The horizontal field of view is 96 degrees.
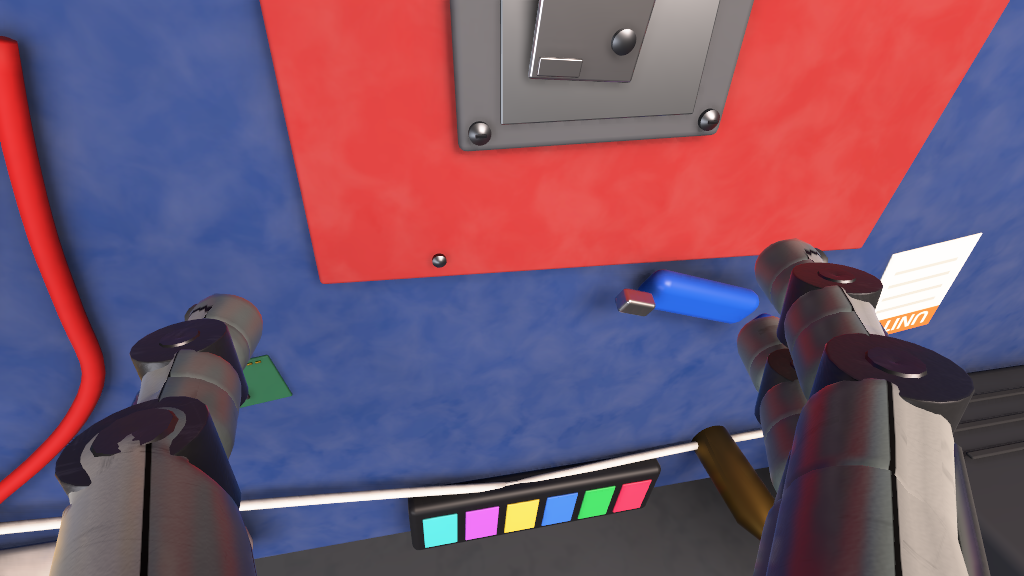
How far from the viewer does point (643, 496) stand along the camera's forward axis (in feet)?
2.27

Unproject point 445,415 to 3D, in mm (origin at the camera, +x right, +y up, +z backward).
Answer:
(-78, -150, -546)

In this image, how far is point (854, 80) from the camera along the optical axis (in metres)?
0.38

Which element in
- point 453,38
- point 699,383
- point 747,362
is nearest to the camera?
point 747,362

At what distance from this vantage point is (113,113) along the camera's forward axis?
0.30m

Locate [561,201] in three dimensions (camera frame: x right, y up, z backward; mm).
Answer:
(42, 73, -393)

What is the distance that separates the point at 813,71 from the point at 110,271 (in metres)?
0.57

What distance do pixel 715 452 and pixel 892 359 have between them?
676 millimetres

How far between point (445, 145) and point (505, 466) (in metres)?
0.46

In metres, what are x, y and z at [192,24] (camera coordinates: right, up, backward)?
(-0.193, 0.159, -0.280)

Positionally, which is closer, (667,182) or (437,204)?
(437,204)

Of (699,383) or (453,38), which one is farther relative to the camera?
(699,383)

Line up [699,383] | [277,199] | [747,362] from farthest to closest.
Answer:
[699,383], [277,199], [747,362]

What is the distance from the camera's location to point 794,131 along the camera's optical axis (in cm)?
40.1

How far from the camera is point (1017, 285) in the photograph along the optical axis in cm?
64.1

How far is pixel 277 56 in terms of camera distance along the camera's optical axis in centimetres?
28.8

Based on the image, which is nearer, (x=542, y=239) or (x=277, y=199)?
(x=277, y=199)

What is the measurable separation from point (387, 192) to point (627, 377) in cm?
37.4

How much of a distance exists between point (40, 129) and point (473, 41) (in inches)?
11.05

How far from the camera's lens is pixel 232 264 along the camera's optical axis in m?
0.38

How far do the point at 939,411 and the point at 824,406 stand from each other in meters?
0.01

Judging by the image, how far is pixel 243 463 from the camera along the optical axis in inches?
20.48

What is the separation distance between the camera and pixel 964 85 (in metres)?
0.43
